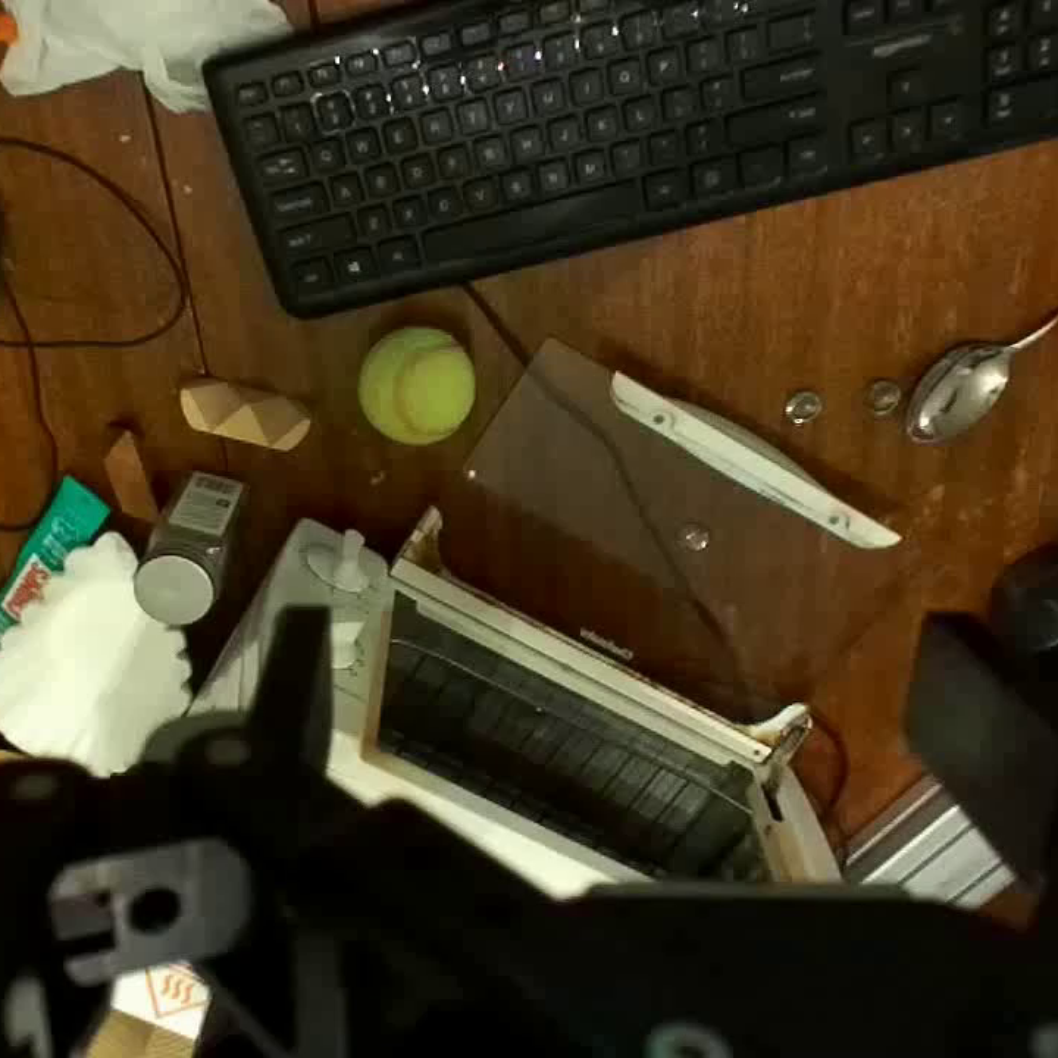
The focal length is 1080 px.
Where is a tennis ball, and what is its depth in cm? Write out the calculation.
Location: (420, 372)
Edge pixels: (416, 328), (416, 444)
Size in the image = 444 - 328 = 116 px
Real size ≈ 6.1 cm
Distance = focal length · real size / size in the image = 1080 · 6.1 / 116 = 56.8 cm
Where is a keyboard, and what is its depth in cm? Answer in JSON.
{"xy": [472, 137], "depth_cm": 54.1}
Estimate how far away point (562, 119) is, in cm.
53.4
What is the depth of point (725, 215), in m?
0.56
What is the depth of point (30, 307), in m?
0.61
